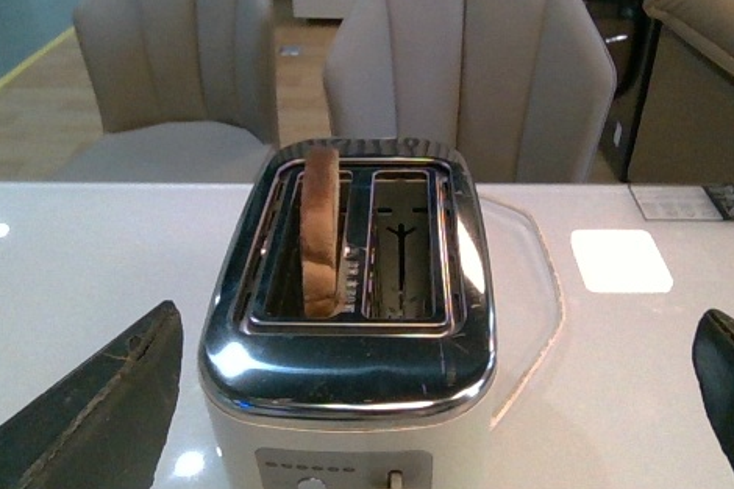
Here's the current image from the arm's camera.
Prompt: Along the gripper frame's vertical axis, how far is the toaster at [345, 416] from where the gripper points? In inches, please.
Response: 6.0 in down.

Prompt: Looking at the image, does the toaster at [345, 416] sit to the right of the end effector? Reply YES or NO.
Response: NO.

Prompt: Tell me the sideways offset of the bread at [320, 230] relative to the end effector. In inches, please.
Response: 1.7 in to the left.

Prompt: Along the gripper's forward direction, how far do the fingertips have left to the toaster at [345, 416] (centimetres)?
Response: 10.9 cm.

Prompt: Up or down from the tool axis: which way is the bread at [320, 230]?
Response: Down.

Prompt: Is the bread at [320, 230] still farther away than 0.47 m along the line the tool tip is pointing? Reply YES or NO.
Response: NO.

